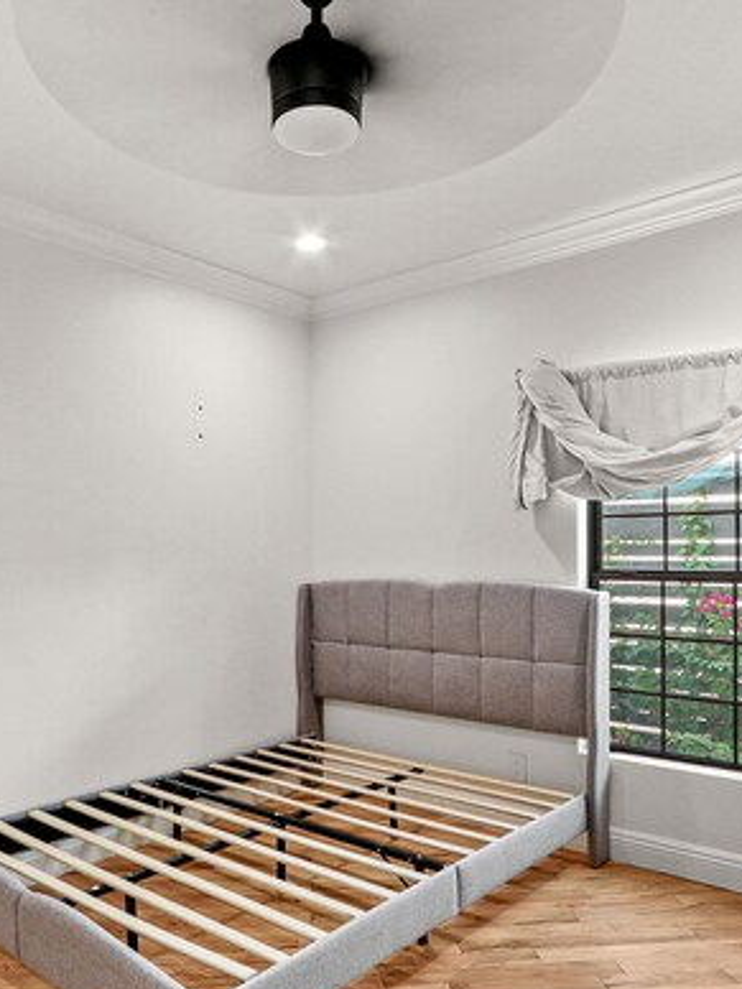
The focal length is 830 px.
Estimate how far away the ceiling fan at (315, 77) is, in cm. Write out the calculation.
Opposite edges: (321, 0), (321, 156)
Physical size ~ 29.8 cm
Apparent size = 156 - 0 = 156 px
Distance from the camera = focal length * physical size / apparent size = 830 * 29.8 / 156 = 158.6 cm
